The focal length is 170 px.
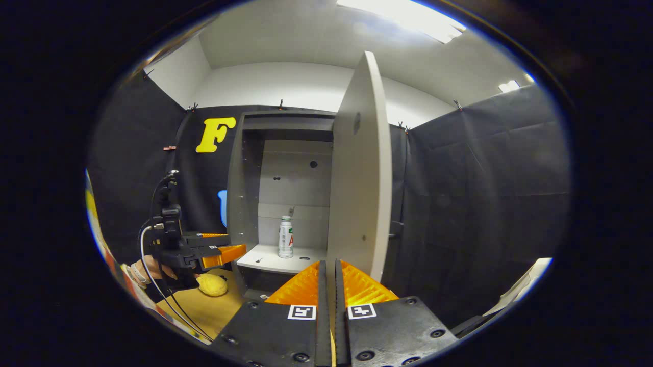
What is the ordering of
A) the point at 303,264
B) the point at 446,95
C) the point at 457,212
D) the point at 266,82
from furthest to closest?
the point at 446,95
the point at 266,82
the point at 457,212
the point at 303,264

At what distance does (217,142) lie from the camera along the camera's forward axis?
85.3cm

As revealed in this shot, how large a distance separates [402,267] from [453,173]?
817 millimetres

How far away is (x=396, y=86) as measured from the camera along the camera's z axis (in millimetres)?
1426

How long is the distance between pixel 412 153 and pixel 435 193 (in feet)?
1.38

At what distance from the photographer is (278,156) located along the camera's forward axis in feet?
2.60

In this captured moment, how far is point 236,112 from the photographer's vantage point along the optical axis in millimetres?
897

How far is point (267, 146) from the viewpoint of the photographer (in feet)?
2.61

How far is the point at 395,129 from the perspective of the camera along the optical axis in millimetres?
1185

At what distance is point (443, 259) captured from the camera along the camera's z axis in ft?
2.29

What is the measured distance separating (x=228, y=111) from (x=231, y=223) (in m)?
0.95

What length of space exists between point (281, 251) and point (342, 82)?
164.9 centimetres

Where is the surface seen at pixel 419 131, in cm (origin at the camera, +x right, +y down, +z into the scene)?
(70.3, -49.2, 104.6)

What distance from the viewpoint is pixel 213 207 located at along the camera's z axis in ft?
2.63

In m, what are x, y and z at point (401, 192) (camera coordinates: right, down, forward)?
(0.545, 0.046, 1.126)

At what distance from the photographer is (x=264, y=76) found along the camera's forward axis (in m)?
1.14

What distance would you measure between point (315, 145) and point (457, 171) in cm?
84.0

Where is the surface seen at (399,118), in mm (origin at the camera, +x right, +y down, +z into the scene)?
(680, -741, 1308)

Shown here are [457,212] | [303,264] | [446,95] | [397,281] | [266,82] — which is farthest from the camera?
[446,95]

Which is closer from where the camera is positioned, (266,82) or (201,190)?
(201,190)

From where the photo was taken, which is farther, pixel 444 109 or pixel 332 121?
pixel 444 109

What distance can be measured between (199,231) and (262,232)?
0.50 metres

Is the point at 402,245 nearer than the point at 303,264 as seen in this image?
No
